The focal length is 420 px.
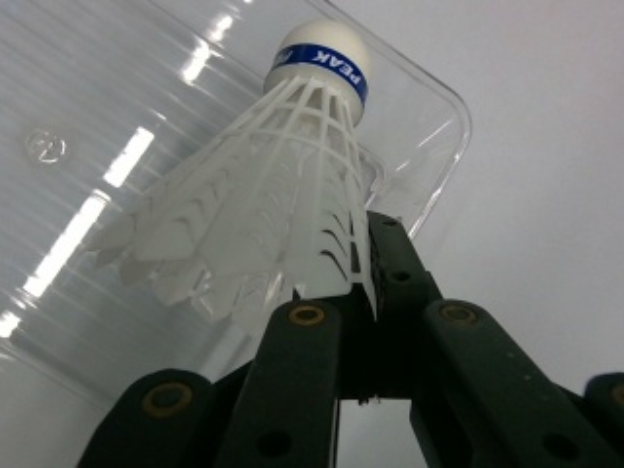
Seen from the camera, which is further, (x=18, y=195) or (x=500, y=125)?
(x=500, y=125)

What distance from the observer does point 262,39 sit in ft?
0.621

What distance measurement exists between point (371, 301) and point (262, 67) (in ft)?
0.455

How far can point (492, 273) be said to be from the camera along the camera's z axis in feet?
0.655

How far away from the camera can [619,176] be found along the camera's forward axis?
0.691ft

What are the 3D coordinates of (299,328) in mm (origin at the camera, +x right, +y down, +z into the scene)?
(-2, 16, 72)

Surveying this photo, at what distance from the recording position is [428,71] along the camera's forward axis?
0.654 feet

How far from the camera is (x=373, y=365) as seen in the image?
83mm

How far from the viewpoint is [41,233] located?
175 mm

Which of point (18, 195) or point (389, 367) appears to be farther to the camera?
point (18, 195)

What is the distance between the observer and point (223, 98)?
186 millimetres

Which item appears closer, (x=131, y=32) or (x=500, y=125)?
(x=131, y=32)

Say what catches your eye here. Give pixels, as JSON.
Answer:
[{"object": "white plastic shuttlecock", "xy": [270, 199]}]

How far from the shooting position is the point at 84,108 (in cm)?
17.9

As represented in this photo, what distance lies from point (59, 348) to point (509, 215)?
0.209m

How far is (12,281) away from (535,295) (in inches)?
9.14

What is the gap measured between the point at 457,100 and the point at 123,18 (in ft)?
0.505

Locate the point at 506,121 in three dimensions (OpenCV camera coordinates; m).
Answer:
(0.094, -0.054, 0.204)
